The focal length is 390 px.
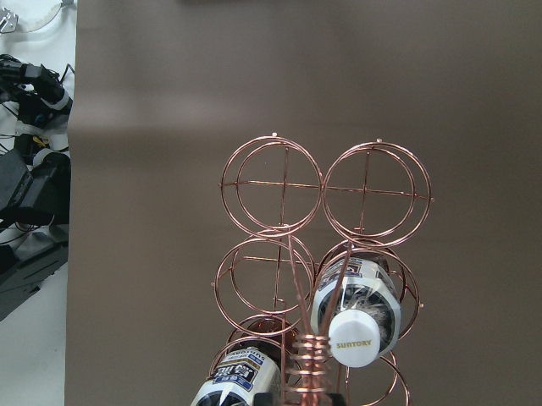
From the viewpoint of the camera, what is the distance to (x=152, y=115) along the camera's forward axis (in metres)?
0.559

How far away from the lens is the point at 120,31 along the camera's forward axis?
56.4 cm

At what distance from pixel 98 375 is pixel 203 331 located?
0.173 meters

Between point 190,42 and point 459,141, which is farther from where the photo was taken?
point 190,42

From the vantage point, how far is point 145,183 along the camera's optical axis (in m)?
0.562

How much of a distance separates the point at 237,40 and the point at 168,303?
0.382 m

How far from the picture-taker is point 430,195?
1.621ft

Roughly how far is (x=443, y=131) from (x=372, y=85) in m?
0.110

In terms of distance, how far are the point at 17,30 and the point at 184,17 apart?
1.150 ft

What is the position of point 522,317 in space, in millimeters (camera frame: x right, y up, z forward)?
(320, -144, 501)

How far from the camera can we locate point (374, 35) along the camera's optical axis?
1.710 feet

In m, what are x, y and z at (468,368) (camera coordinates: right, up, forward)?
(0.256, -0.212, 0.510)

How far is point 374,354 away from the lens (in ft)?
0.888

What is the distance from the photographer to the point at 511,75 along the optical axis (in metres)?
0.501

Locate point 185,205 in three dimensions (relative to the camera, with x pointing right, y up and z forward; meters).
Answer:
(-0.121, 0.000, 0.555)

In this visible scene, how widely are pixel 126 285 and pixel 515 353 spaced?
530mm

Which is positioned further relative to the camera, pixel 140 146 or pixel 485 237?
pixel 140 146

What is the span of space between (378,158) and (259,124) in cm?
16.7

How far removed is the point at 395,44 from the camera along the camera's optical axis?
0.518m

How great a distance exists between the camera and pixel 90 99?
1.868ft

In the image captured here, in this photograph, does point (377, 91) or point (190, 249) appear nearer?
point (377, 91)
